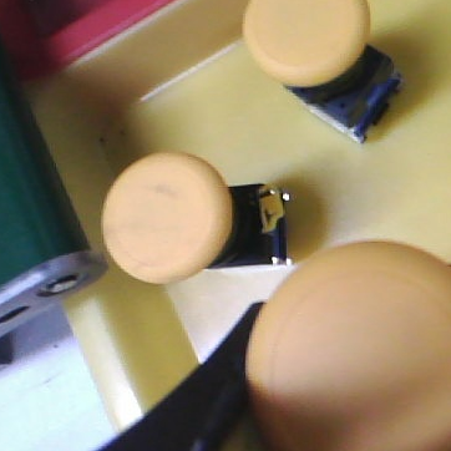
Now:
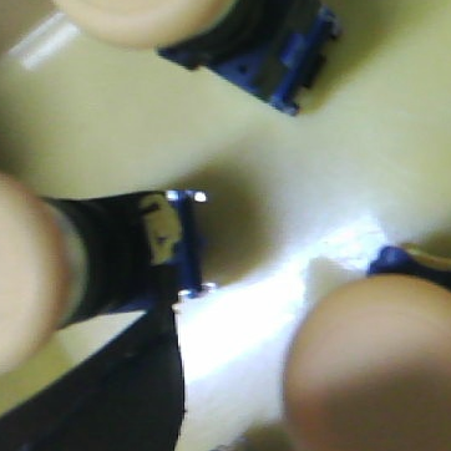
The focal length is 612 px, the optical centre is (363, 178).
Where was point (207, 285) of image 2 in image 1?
[288, 257]
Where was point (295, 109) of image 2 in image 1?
[364, 138]
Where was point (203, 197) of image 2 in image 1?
[288, 197]
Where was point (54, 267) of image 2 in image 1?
[229, 213]
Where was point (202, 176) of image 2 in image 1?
[288, 183]
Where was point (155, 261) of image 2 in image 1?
[264, 230]
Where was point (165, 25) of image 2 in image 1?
[315, 74]
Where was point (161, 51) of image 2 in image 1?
[295, 90]
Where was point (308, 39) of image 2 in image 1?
[383, 90]
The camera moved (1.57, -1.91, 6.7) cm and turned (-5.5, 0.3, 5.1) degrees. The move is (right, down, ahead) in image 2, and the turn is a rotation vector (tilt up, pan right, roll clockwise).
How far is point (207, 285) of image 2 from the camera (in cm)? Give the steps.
Same point in image 1: (288, 257)
Lens distortion: small
Without the rotation = (288, 257) rotated by (5.5, -0.3, -5.1) degrees = (290, 204)
Parallax in x = 290 − 207 = 83 px
Pixels from centre = 290 − 363 = -73 px
Depth = (focal length × move right − pixels from centre × move ahead) / parallax = (612 × 1.57 − (-73) × 6.7) / 83 = (960.84 − (-489.1)) / 83 = 1449.94 / 83 = 17.5 cm
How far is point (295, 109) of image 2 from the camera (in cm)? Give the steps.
Same point in image 1: (364, 138)
Lens distortion: small
Without the rotation = (364, 138) rotated by (5.5, -0.3, -5.1) degrees = (355, 79)
Parallax in x = 355 − 295 = 60 px
Pixels from centre = 355 − 363 = -8 px
Depth = (focal length × move right − pixels from centre × move ahead) / parallax = (612 × 1.57 − (-8) × 6.7) / 60 = (960.84 − (-53.6)) / 60 = 1014.44 / 60 = 16.9 cm
